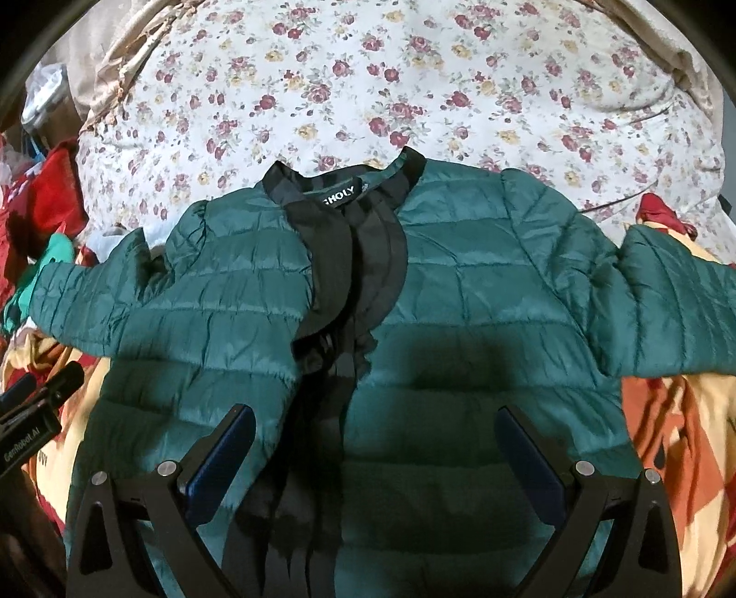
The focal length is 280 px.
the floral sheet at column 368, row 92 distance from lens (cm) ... 26.7
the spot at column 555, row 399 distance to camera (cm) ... 15.0
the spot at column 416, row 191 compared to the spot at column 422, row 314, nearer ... spot at column 422, row 314
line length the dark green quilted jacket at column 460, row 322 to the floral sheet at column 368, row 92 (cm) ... 30.6
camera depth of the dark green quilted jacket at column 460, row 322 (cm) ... 19.7
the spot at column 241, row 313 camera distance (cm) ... 21.6
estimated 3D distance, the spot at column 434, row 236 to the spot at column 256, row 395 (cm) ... 19.1
